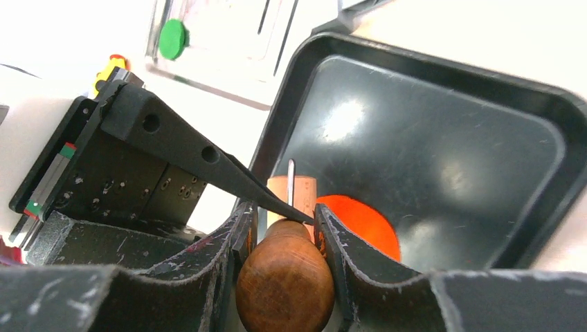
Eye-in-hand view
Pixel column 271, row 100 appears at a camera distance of 0.341 m.
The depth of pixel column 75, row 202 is 0.117 m.
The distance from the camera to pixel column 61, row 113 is 0.112 m.
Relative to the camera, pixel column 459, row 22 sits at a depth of 0.229 m.
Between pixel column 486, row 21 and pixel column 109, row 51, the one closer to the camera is pixel column 486, row 21.
